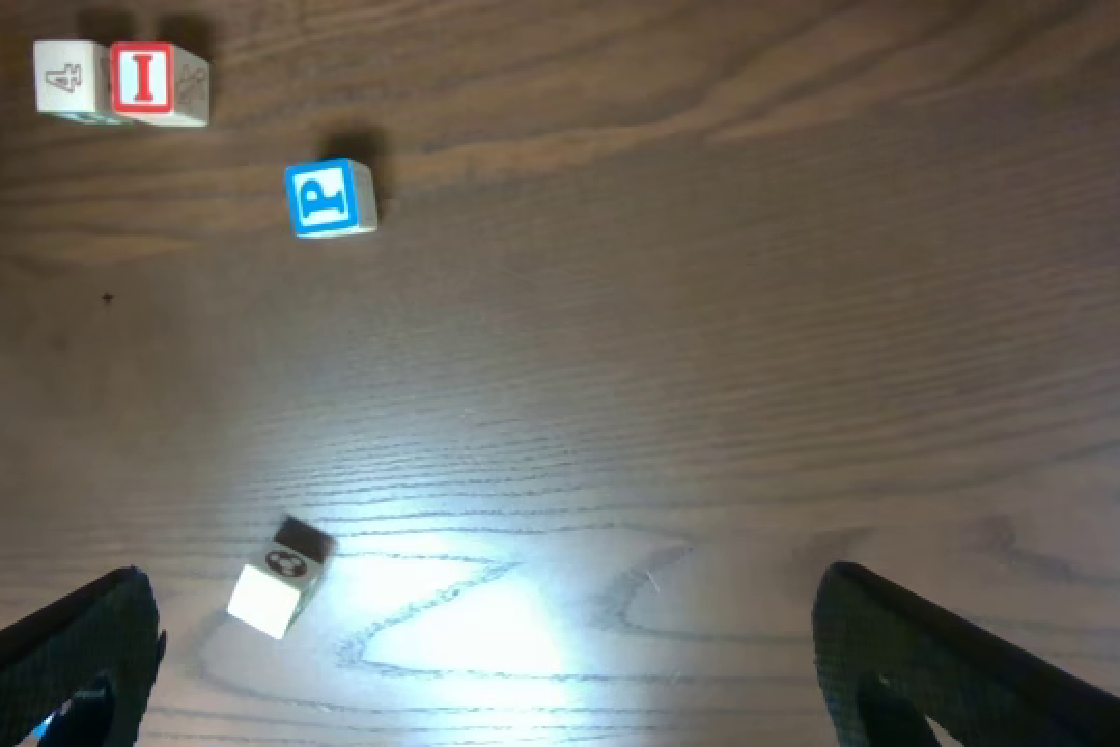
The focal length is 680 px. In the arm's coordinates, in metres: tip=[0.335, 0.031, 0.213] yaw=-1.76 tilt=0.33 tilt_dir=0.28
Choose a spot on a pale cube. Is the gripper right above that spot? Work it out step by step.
Pale cube: at (278, 577)
Spot straight below the gripper: (552, 380)
Offset right in the picture ≈ -0.129 m
Offset up in the picture ≈ -0.096 m
Picture right, in the arm's axes = (cos(yaw), sin(yaw)) = (cos(-1.76), sin(-1.76)) = (-0.188, -0.982)
Picture up, in the arm's axes = (-sin(yaw), cos(yaw)) = (0.982, -0.188)
Move = offset right · picture right + offset up · picture up = -0.129 · (-0.188, -0.982) + (-0.096) · (0.982, -0.188) = (-0.070, 0.145) m
Goal = tip + move = (0.335, 0.031) + (-0.070, 0.145) = (0.265, 0.176) m
Distance to move = √((-0.070)² + 0.145²) = 0.161 m
Lined up (within 0.02 m)? 0.161 ≥ 0.02, so no
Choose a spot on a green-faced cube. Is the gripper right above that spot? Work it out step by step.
Green-faced cube: at (69, 77)
Spot straight below the gripper: (552, 380)
Offset right in the picture ≈ -0.215 m
Offset up in the picture ≈ 0.136 m
Picture right, in the arm's axes = (cos(yaw), sin(yaw)) = (cos(-1.76), sin(-1.76)) = (-0.188, -0.982)
Picture up, in the arm's axes = (-sin(yaw), cos(yaw)) = (0.982, -0.188)
Move = offset right · picture right + offset up · picture up = -0.215 · (-0.188, -0.982) + 0.136 · (0.982, -0.188) = (0.174, 0.186) m
Goal = tip + move = (0.335, 0.031) + (0.174, 0.186) = (0.509, 0.217) m
Distance to move = √(0.174² + 0.186²) = 0.255 m
Lined up (within 0.02 m)? 0.255 ≥ 0.02, so no
